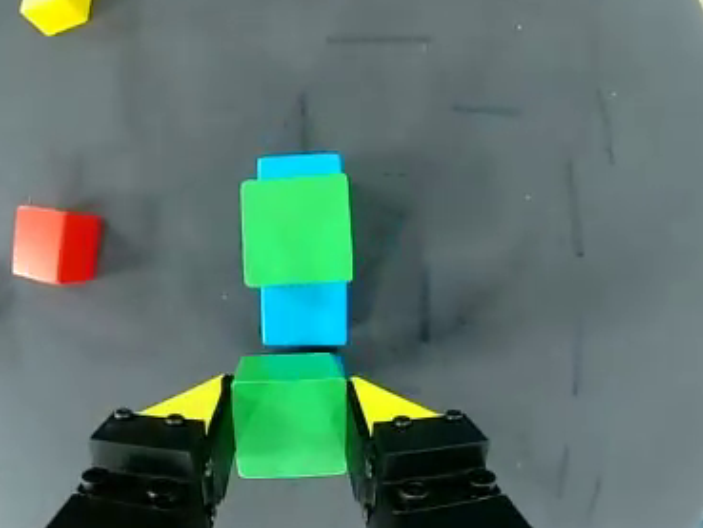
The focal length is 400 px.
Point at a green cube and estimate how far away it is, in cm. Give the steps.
Position in the image: (298, 216)
Edge pixels: (292, 177), (299, 283)
Size in pixels = √((299 - 292)² + (283 - 177)²) = 106 px
True size ≈ 2.9 cm
Depth = focal length · true size / size in pixels = 400 · 2.9 / 106 = 10.9 cm
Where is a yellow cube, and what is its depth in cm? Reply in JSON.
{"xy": [56, 0], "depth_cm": 15.4}
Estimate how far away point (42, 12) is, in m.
0.16
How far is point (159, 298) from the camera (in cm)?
16.9
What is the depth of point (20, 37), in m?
0.18
